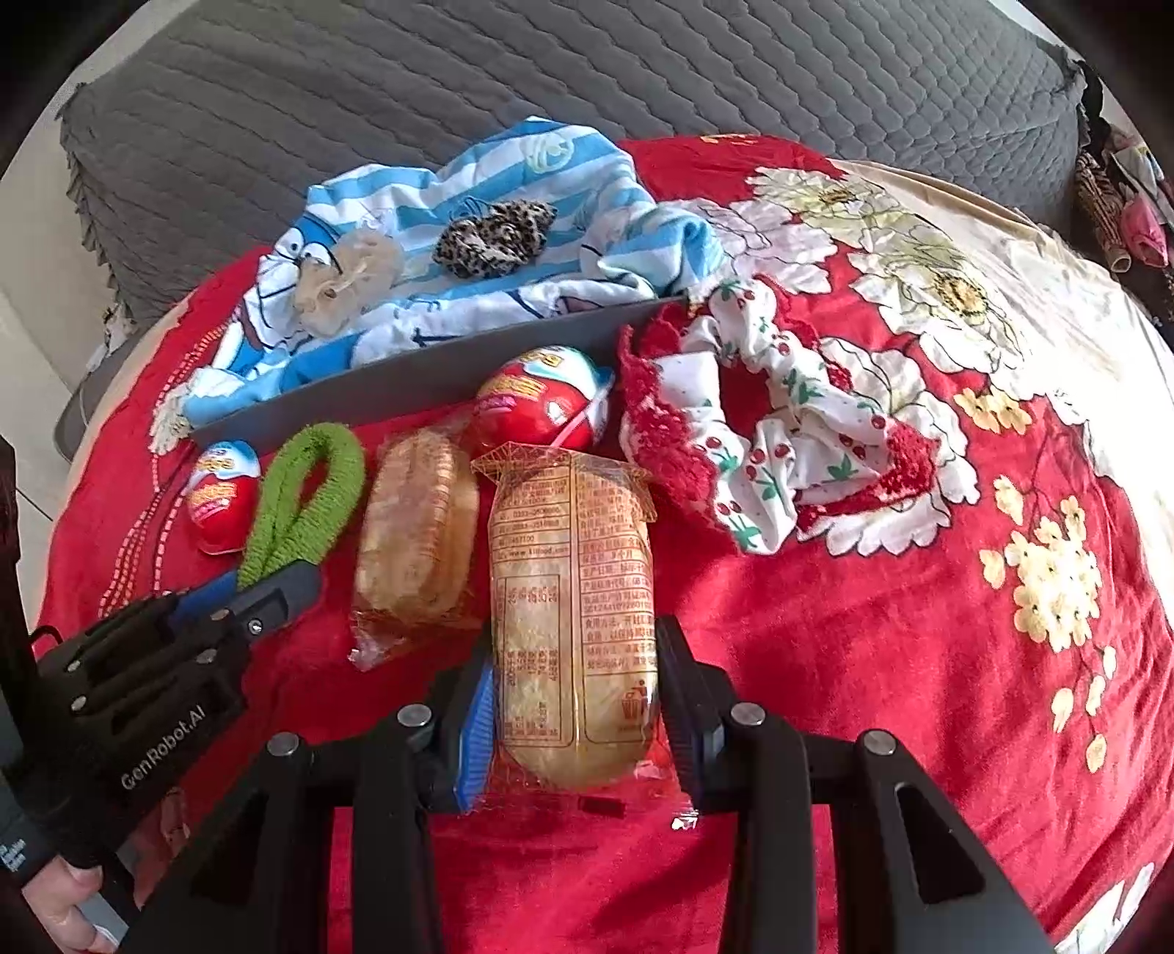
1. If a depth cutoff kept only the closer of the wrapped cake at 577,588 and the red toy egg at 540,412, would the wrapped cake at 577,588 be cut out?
no
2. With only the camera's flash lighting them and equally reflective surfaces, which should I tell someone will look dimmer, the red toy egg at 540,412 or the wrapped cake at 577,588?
the red toy egg
